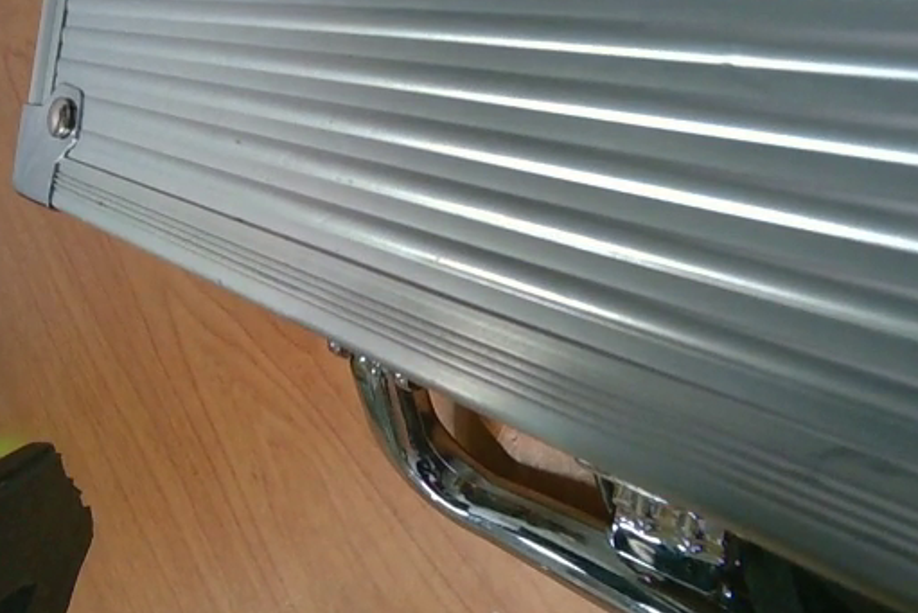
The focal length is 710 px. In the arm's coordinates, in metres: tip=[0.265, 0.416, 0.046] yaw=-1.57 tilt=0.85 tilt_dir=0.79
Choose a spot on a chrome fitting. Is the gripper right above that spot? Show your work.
Chrome fitting: pixel (667, 533)
Going straight down, the gripper lands at: (538, 447)
Gap right in the picture ≈ 0.025 m
Gap up in the picture ≈ -0.008 m
Picture right, in the arm's axes = (cos(yaw), sin(yaw)) = (cos(-1.57), sin(-1.57)) = (0.001, -1.000)
Picture up, in the arm's axes = (-sin(yaw), cos(yaw)) = (1.000, 0.001)
Move = gap right × picture right + gap up × picture up = 0.025 × (0.001, -1.000) + (-0.008) × (1.000, 0.001) = (-0.008, -0.025) m
Target = tip + move = (0.265, 0.416) + (-0.008, -0.025) = (0.257, 0.391) m
Length of the move = √((-0.008)² + (-0.025)²) = 0.026 m
Lined up (within 0.02 m)? 0.026 ≥ 0.02, so no
